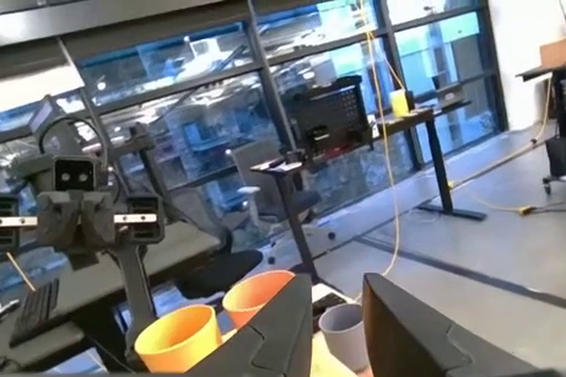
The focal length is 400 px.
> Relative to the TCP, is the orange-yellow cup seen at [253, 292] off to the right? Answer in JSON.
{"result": false}
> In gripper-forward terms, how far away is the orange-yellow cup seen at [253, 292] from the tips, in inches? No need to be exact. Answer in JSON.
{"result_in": 12}
